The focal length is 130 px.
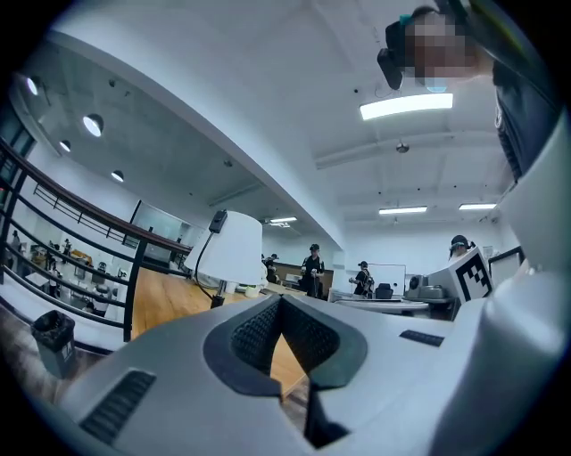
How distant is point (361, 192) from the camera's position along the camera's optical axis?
298.7 centimetres

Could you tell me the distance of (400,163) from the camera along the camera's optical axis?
1.925 meters

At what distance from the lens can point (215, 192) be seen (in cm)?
361.0

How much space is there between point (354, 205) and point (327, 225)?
1.227m

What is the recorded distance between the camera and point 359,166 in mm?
2328

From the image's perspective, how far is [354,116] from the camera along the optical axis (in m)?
1.578

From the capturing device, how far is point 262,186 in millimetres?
3162

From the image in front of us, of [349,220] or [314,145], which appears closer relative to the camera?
[314,145]

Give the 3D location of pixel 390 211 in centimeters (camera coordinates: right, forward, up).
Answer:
(269.8, 291.5, 43.5)

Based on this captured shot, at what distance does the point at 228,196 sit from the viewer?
3671 millimetres

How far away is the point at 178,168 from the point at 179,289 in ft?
11.545

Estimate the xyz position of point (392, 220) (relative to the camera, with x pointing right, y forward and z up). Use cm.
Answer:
(336.4, 356.5, 25.3)

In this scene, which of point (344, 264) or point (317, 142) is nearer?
point (317, 142)

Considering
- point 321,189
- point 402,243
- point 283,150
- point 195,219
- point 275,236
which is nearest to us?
point 283,150

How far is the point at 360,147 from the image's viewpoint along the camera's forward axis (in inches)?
78.89

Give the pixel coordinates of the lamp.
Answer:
(232, 248)

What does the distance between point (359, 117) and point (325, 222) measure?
209.7 cm

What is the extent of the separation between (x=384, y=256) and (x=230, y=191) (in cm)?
485.5
